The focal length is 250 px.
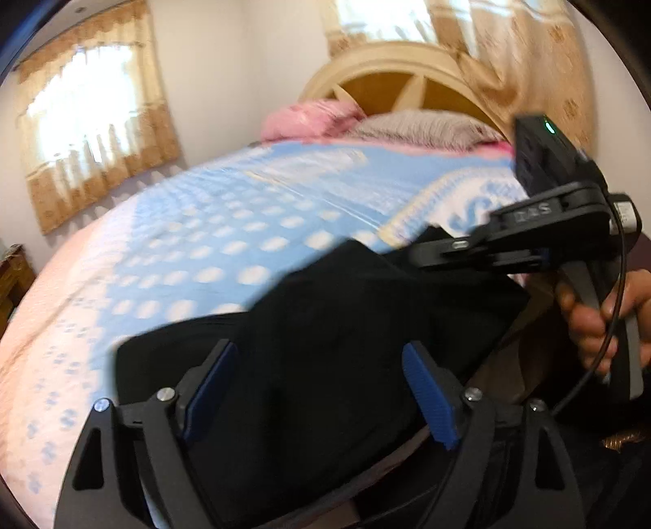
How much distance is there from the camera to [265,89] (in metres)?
1.879

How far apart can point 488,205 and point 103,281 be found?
0.631m

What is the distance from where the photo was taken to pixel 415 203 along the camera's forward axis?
335mm

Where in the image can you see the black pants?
[346,326]

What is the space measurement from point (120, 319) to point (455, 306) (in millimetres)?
364

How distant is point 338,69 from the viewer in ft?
3.711

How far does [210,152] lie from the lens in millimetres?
1936

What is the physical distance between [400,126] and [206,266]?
85.0cm

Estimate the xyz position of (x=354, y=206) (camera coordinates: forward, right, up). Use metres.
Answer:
(0.366, 0.055, 0.108)

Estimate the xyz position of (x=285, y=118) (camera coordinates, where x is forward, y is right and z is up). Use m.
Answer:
(1.144, -0.174, 0.857)

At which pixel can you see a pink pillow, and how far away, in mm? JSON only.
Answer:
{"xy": [309, 118], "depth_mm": 1056}

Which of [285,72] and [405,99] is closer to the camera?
[405,99]

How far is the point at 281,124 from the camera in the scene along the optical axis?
1.167 m

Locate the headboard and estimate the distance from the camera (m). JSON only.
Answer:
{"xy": [407, 77], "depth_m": 0.872}

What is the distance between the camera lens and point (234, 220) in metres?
0.403

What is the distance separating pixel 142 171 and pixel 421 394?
2.350 meters

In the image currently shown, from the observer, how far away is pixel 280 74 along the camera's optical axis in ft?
5.305

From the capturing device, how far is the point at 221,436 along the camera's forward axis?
12.0 cm

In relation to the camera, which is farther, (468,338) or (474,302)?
(474,302)

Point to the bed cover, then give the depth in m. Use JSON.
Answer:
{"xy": [228, 244], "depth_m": 0.336}

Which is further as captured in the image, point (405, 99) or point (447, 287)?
point (405, 99)
